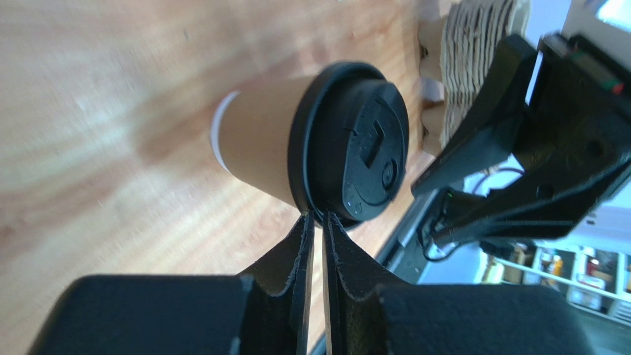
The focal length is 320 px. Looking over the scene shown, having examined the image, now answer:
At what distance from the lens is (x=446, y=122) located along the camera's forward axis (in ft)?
1.337

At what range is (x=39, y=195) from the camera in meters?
0.143

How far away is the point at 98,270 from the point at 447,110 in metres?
0.392

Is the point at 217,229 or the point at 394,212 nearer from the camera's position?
the point at 217,229

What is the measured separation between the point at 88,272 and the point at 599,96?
261mm

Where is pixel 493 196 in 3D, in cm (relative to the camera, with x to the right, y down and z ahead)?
(10.4, 1.0, 19.2)

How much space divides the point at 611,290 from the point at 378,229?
4.387m

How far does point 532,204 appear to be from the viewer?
6.77 inches

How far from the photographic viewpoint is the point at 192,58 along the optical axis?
18.5cm

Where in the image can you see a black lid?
[356, 141]

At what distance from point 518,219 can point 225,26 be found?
21.7 centimetres

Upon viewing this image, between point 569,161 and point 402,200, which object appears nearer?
point 569,161

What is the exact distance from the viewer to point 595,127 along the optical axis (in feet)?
0.457

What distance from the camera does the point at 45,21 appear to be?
0.134 m

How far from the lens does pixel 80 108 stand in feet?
0.487

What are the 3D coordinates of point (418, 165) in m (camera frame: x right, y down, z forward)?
(0.145, -0.022, 0.473)

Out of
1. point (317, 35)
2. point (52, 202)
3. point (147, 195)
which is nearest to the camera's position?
point (52, 202)

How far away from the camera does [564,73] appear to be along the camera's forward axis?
0.161 m
